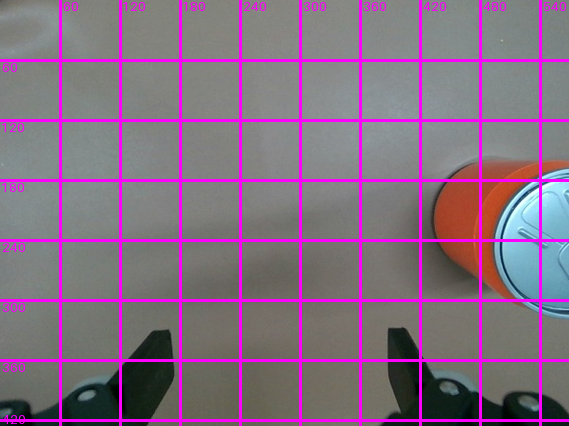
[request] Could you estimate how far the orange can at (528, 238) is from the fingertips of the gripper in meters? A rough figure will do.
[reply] 0.34m
